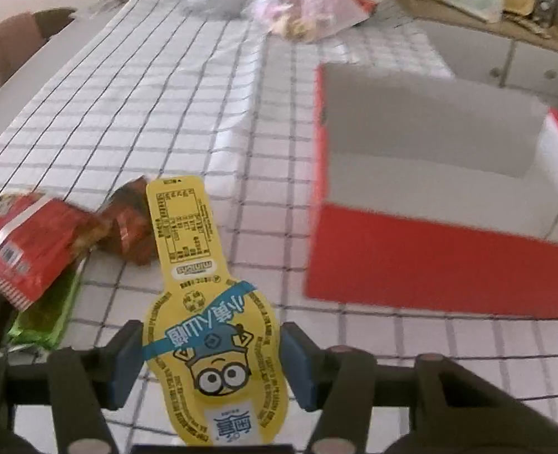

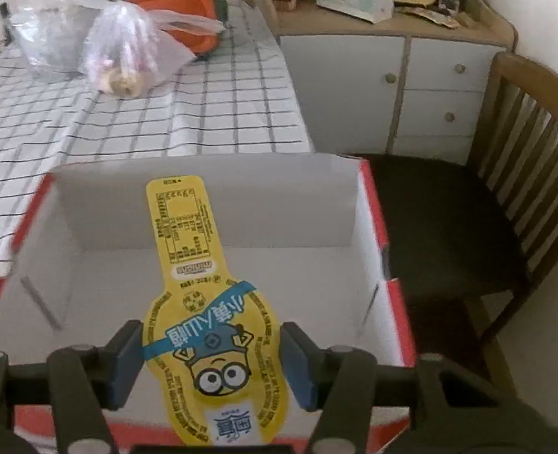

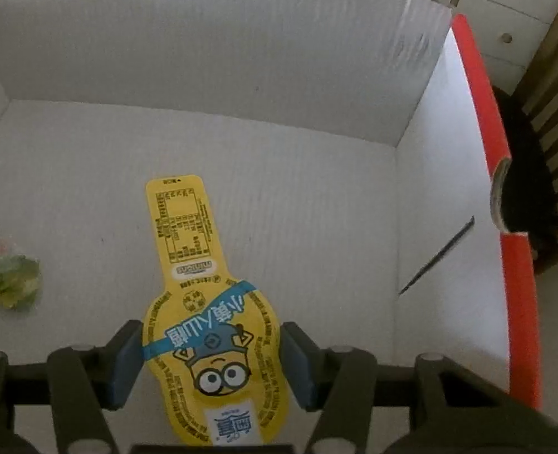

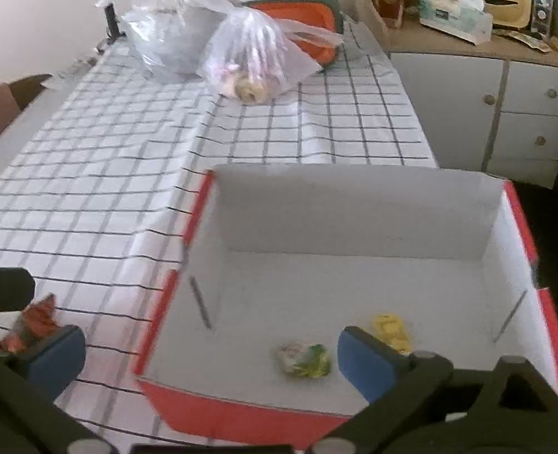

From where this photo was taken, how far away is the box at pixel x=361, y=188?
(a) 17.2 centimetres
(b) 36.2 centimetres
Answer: b
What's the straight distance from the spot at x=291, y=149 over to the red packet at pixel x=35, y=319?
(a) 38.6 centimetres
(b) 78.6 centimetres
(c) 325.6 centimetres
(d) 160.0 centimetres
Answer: a
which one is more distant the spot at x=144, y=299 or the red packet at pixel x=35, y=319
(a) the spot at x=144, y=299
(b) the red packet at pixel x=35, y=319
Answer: a
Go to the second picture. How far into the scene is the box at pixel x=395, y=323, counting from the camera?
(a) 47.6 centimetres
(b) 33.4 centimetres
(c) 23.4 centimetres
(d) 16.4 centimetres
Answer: c
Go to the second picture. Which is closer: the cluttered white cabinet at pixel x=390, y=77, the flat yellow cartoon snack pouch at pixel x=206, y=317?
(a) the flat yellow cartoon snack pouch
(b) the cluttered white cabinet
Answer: a
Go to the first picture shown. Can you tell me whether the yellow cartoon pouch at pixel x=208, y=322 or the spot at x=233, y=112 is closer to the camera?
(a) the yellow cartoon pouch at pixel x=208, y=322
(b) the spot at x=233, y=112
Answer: a
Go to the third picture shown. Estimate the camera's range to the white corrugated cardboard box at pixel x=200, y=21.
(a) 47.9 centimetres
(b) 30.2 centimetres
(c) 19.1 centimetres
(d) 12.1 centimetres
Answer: c
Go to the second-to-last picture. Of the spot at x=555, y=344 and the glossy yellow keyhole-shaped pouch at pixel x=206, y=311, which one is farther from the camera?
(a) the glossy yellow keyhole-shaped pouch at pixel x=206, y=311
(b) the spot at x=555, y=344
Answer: b
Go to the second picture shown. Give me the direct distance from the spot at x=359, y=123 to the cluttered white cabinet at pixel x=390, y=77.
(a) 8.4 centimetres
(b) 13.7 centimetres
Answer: b
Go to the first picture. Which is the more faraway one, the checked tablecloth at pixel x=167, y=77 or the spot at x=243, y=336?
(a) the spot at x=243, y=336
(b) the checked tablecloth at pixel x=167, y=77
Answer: b
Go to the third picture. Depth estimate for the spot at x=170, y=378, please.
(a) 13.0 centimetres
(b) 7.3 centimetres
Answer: a
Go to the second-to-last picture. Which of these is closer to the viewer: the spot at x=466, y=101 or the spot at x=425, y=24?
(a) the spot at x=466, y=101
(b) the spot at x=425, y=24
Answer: a
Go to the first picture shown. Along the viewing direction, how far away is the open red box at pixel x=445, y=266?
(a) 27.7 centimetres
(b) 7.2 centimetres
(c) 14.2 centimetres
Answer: a
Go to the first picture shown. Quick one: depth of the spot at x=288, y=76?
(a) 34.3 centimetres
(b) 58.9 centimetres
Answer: b
